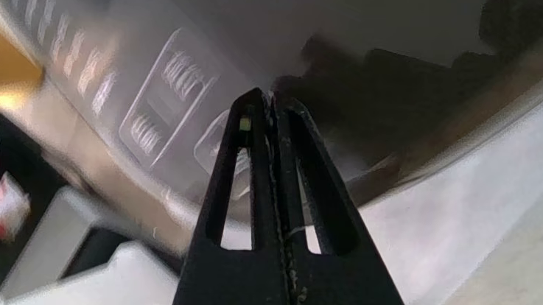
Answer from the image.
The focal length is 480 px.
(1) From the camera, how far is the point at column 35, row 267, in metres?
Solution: About 0.411 m
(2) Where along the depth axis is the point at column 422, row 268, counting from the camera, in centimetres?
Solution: About 32.6 cm
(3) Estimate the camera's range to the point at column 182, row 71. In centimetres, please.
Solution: About 14.3 cm
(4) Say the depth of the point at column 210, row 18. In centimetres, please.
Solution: About 13.4 cm
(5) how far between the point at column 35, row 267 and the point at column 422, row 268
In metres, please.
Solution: About 0.323 m
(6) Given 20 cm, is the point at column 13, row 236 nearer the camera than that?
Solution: Nope
